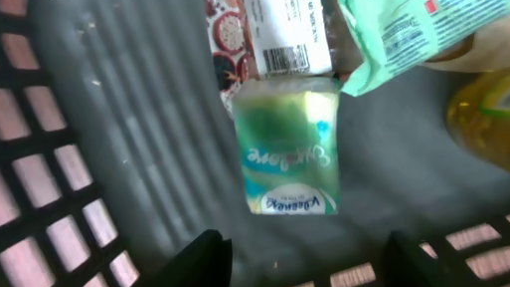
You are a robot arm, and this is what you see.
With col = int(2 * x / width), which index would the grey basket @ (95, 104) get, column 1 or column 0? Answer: Column 0
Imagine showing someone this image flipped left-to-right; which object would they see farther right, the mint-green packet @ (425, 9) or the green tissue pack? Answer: The green tissue pack
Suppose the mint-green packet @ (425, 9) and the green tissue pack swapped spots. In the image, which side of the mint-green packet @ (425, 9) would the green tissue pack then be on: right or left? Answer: Right
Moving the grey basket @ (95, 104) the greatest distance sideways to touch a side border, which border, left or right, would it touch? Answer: Right
